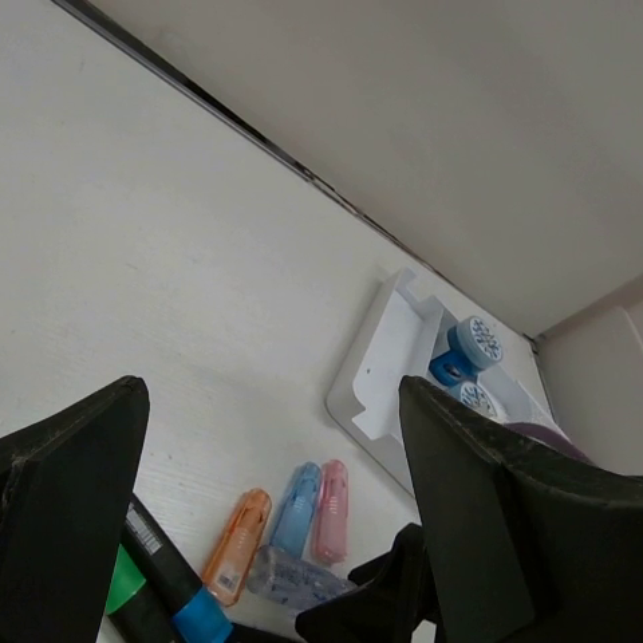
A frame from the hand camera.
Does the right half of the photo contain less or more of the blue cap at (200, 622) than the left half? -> Less
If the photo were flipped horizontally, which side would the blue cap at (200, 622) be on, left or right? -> Right
